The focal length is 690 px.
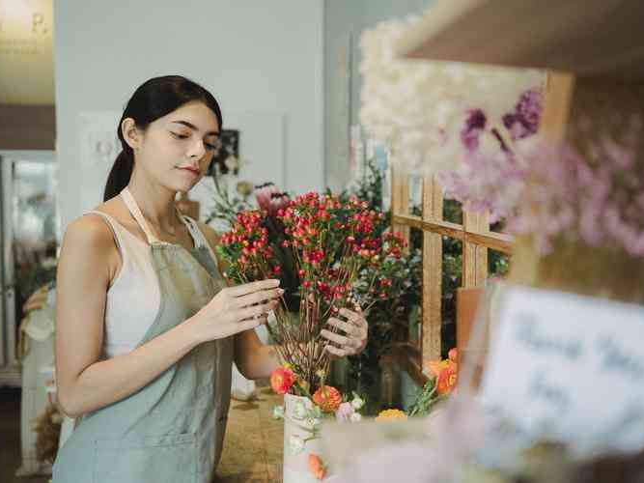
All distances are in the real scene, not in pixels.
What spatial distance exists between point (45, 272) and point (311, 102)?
3.15 m

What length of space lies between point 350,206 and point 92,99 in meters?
2.57

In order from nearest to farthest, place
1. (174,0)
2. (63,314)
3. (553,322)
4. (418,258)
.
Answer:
(553,322)
(63,314)
(418,258)
(174,0)

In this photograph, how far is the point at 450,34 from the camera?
492 millimetres

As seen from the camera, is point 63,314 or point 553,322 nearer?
point 553,322

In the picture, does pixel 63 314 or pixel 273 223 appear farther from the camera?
pixel 273 223

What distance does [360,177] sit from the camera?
2707mm

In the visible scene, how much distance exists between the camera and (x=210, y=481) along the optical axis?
1.48 meters

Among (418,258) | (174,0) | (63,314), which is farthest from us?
(174,0)

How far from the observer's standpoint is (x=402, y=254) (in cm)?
208

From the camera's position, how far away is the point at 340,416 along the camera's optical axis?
1.30 meters

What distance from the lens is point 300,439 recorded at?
1369 mm

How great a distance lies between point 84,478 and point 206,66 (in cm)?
266

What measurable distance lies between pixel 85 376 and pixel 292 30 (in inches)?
109

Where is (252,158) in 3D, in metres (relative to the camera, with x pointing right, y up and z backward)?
(-0.37, 0.44, -3.74)

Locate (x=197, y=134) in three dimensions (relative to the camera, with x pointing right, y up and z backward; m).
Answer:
(-0.26, 0.23, -1.48)

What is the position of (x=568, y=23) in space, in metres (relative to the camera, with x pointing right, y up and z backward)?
(0.16, 0.14, -0.44)

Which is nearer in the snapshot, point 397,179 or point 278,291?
point 278,291

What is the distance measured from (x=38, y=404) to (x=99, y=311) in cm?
312

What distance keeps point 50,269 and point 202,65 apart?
291cm

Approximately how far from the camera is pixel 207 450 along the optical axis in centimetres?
146

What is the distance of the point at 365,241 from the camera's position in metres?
1.38

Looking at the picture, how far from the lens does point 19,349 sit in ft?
13.5
